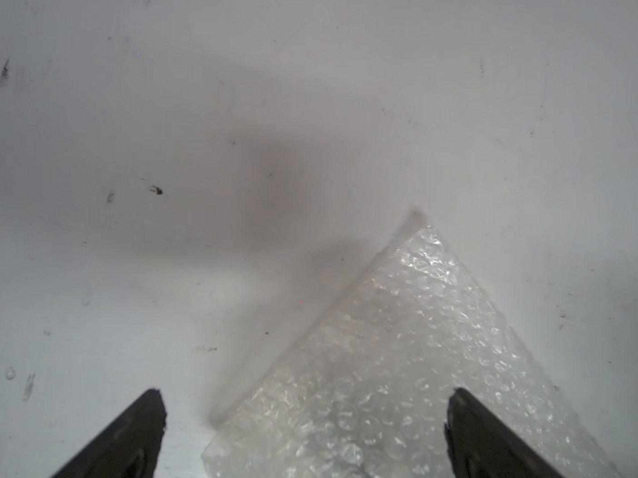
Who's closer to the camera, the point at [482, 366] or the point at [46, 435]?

point at [46, 435]

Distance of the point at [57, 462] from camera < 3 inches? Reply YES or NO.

NO

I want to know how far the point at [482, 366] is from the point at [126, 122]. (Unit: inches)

9.8

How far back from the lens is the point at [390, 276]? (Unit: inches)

7.4

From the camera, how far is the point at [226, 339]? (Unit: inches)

6.5

